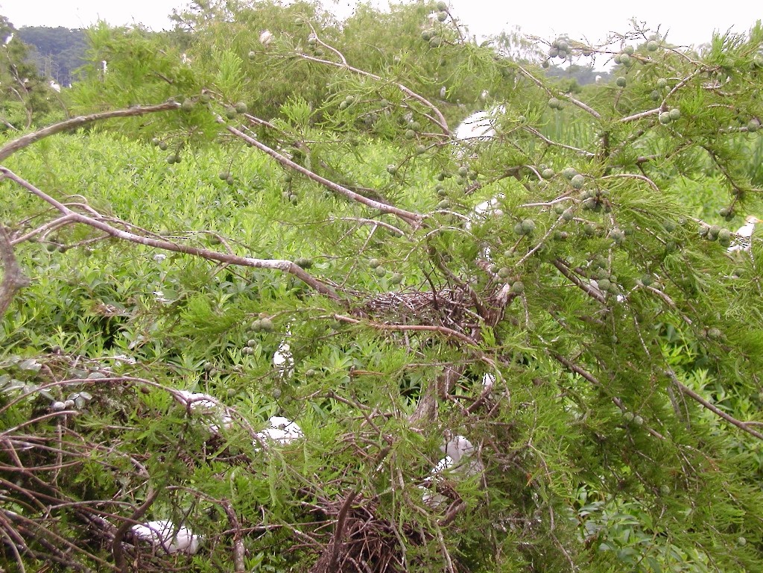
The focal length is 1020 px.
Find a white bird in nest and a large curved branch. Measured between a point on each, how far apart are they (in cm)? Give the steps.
White bird in nest: at (449, 463), depth ≈ 255.2 cm
Large curved branch: at (328, 183), depth ≈ 264.5 cm
Difference in the image plane ≈ 76.8 cm
Depth difference = 264.5 - 255.2 = 9.3 cm
Distance = √(difference in the image plane² + depth difference²) = √(76.8² + 9.3²) = 77.4 cm
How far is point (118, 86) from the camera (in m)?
2.047
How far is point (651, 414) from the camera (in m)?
2.277
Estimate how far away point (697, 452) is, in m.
2.242
